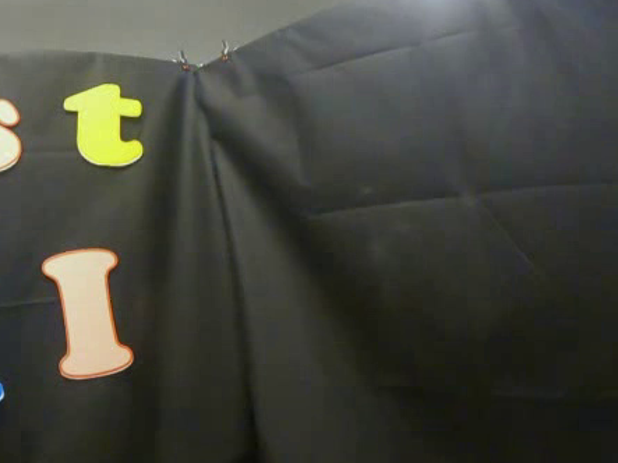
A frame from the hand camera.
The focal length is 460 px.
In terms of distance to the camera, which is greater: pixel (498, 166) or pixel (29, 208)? Pixel (29, 208)
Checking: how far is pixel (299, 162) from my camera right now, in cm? About 84.0 cm
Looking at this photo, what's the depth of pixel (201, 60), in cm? About 124.9 cm
